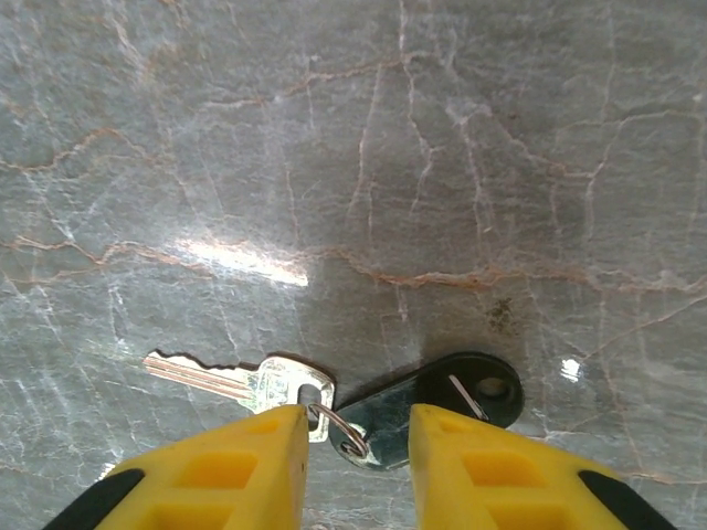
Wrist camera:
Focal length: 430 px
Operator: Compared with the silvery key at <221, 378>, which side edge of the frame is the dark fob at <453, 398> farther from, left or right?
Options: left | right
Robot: left
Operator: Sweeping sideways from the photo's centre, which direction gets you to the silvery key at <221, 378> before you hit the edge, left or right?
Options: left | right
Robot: left
